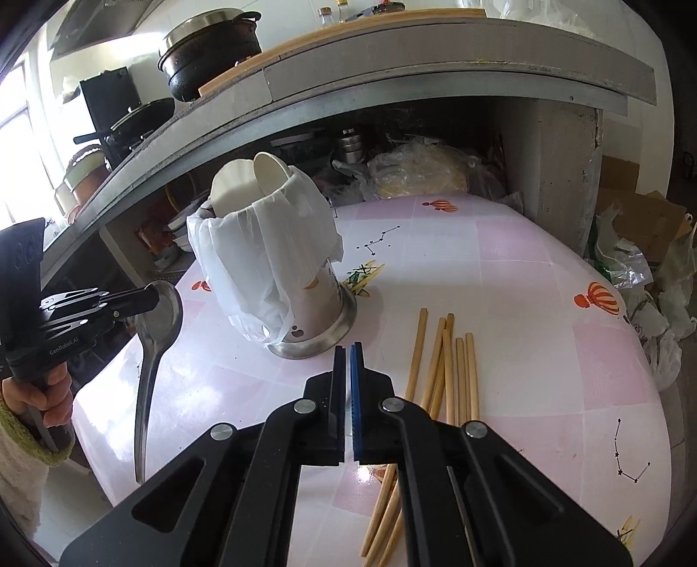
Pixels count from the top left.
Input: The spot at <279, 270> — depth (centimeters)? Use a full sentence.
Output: Along the camera's viewing axis, the spot at <279, 270> is 19.6cm out.
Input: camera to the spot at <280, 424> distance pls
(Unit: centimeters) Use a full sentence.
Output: The spot at <280, 424> is at a depth of 6.8cm.
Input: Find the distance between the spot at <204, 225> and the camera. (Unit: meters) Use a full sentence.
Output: Looking through the camera, the spot at <204, 225> is about 0.176m away.
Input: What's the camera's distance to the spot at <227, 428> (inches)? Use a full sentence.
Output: Along the camera's viewing axis, the spot at <227, 428> is 2.6in out.
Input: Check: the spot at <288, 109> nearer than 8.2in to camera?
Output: No.
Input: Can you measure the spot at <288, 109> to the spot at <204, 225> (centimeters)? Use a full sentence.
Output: Going straight from the spot at <288, 109> to the spot at <204, 225> covers 29.4cm.
